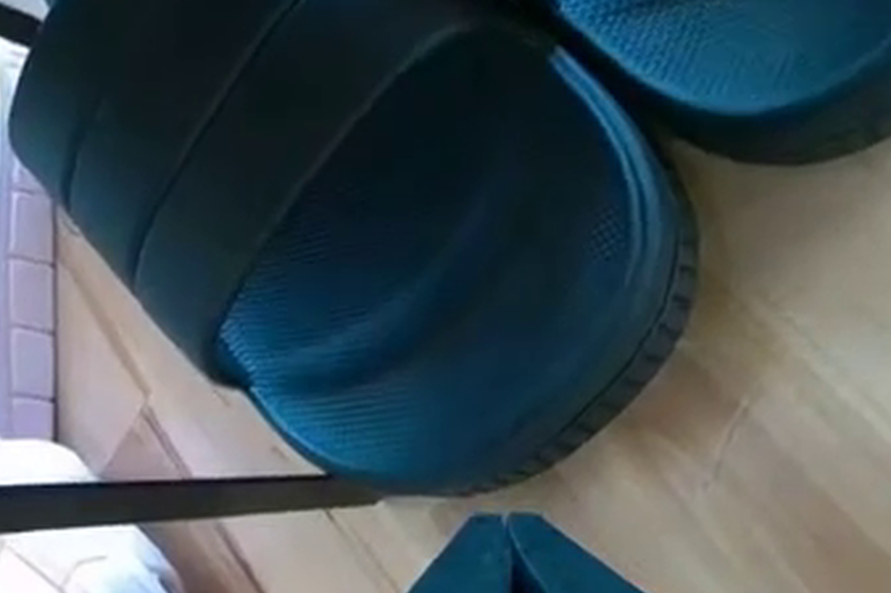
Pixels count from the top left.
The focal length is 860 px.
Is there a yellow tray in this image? no
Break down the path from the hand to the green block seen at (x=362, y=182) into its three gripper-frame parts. This image doesn't seem to have a green block in it.
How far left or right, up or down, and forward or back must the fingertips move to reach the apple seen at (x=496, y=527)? I can't answer that: there isn't an apple in the photo.
